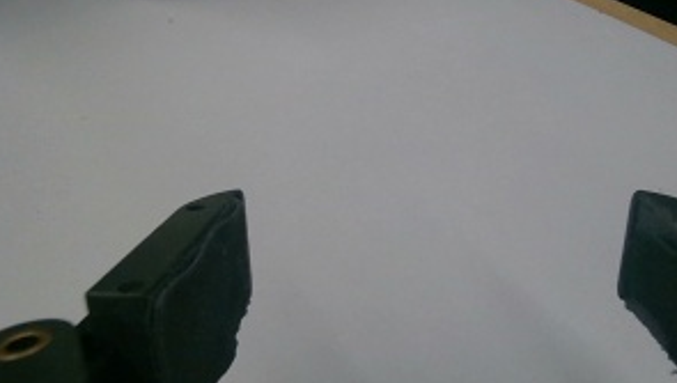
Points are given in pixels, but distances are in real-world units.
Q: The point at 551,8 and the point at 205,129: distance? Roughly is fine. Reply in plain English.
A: distance from the point at 551,8 to the point at 205,129 is roughly 29 cm
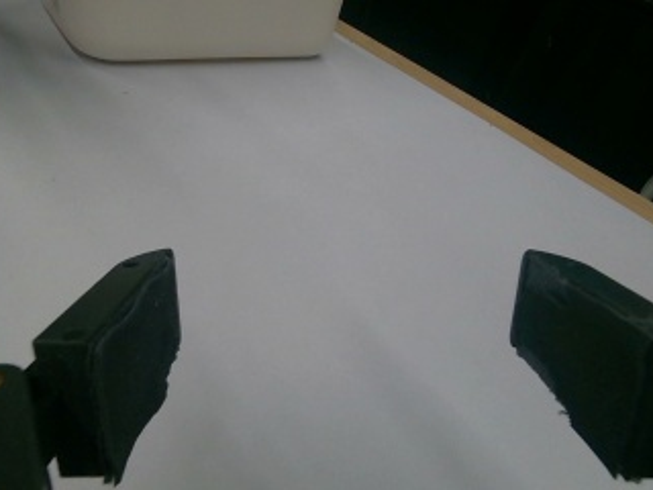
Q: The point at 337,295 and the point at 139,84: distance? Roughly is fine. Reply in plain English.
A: distance from the point at 337,295 to the point at 139,84 is roughly 23 cm
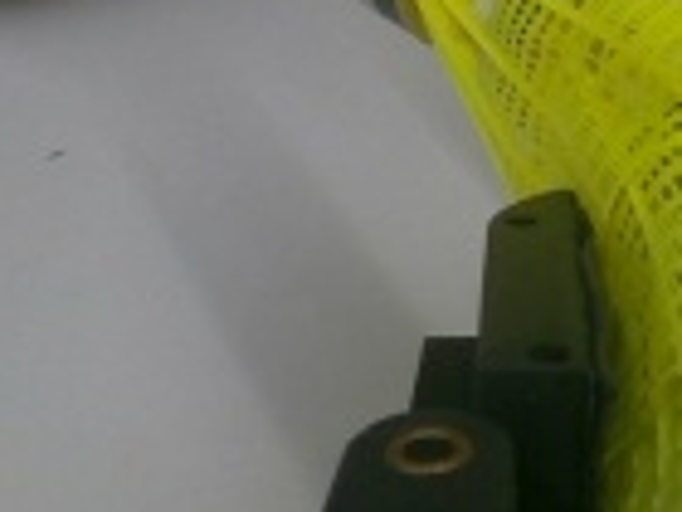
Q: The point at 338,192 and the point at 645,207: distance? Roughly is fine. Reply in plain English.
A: distance from the point at 338,192 to the point at 645,207 is roughly 12 cm
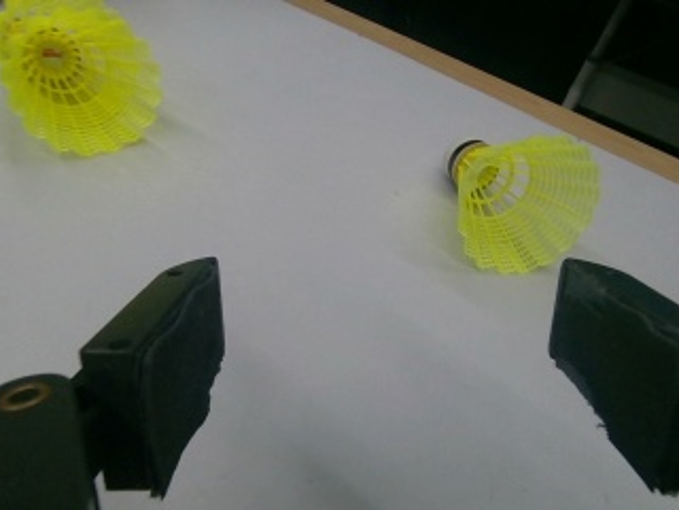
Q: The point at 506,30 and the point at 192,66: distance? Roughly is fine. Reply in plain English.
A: distance from the point at 506,30 to the point at 192,66 is roughly 144 cm
